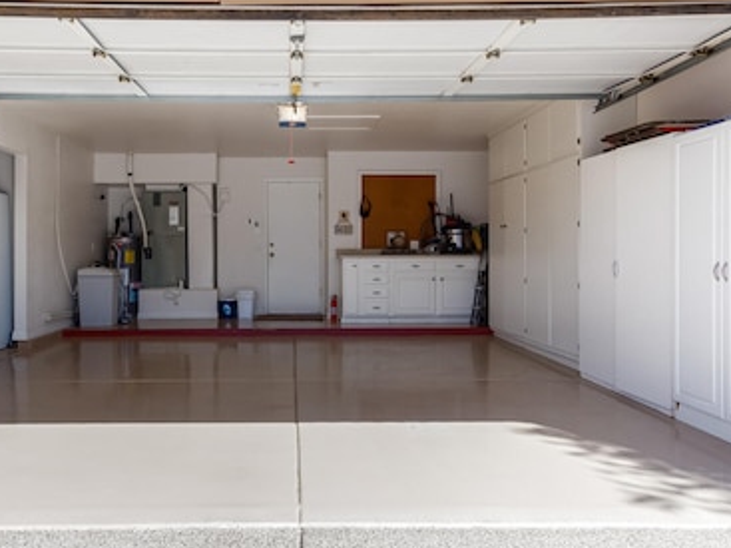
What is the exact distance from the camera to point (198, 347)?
24.4ft

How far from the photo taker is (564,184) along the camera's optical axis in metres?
6.46

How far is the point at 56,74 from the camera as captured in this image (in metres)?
5.08

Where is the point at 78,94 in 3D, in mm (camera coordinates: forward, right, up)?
(5723, -2493, 1560)

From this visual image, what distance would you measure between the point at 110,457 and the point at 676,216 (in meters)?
3.58

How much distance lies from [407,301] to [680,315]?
4.93 meters

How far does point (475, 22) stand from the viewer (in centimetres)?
402

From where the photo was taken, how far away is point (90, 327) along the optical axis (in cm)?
853

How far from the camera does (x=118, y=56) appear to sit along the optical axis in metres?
4.57

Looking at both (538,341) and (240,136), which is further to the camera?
(240,136)

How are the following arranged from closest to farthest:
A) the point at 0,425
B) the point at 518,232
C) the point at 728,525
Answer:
the point at 728,525, the point at 0,425, the point at 518,232

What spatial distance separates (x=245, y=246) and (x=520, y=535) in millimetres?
8485

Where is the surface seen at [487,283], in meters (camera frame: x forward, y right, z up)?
(9.18, 1.55, -0.12)

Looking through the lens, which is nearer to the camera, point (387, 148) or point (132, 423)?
point (132, 423)

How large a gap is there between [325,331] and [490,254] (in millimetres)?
2276

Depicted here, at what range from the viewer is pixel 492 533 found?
261 cm

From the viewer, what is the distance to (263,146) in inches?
372

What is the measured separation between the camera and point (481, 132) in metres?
8.64

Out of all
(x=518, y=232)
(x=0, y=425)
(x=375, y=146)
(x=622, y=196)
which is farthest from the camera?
(x=375, y=146)

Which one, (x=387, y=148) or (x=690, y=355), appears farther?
(x=387, y=148)

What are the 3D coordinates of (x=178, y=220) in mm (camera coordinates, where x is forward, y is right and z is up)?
(10097, -2818, 810)

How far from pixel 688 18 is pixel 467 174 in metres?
6.04

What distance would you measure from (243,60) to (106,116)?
3.02 m
